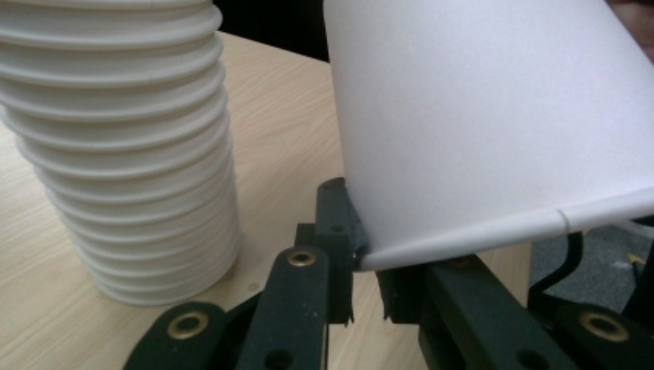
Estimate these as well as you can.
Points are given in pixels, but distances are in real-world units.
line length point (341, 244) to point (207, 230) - 12.0 centimetres
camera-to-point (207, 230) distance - 17.6 centimetres
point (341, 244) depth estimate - 7.7 centimetres
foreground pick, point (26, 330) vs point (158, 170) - point (158, 170)
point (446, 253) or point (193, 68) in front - point (446, 253)
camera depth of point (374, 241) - 8.5 centimetres
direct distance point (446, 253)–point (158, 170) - 11.8 centimetres
